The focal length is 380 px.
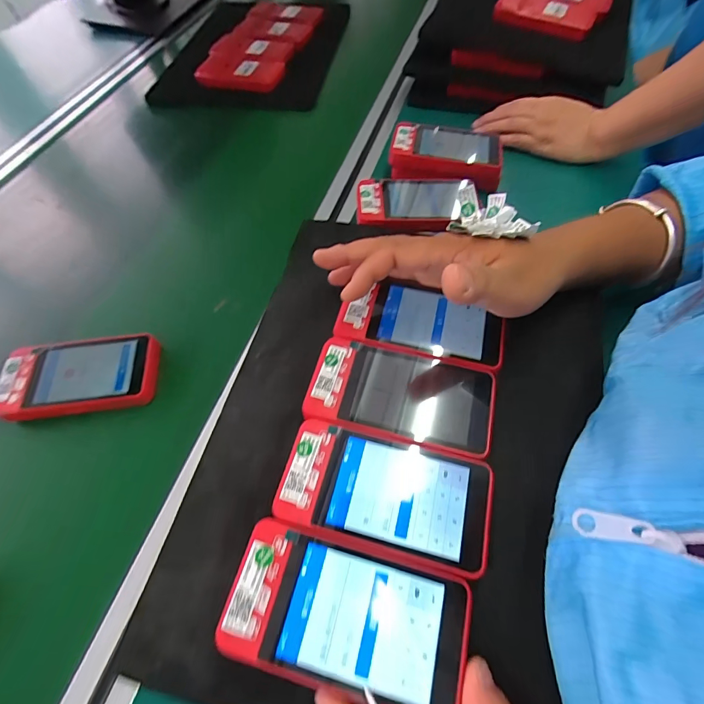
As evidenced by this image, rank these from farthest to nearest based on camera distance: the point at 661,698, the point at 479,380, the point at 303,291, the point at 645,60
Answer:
the point at 645,60 > the point at 303,291 > the point at 479,380 > the point at 661,698

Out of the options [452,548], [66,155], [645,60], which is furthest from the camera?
[66,155]

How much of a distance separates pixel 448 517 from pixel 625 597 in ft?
0.28

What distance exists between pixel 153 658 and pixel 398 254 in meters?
0.26

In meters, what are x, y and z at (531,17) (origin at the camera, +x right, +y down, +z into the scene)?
(0.228, -0.426, 0.487)

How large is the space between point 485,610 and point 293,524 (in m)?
0.11

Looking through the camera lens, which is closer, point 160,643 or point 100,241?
point 160,643

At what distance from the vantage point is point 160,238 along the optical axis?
6.854 feet

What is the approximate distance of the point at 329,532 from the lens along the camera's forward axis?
0.21 metres

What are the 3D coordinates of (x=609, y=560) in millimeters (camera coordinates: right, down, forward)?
(103, 83, 153)

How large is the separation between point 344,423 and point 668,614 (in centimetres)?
16.4

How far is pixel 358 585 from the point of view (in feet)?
0.65

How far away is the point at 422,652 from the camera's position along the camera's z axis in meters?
0.18

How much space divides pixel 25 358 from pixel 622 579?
42.6 cm

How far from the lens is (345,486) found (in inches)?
8.78

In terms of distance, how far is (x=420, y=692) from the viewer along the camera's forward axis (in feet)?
0.58

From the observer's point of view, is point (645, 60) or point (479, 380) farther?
point (645, 60)

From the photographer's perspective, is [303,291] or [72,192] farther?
[72,192]

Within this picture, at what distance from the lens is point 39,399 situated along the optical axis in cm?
30.5

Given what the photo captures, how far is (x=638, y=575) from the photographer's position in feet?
0.47

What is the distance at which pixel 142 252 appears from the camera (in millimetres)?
2131

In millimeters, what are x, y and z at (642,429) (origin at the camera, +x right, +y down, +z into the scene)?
(129, 34, 170)

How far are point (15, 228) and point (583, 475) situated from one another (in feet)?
7.89
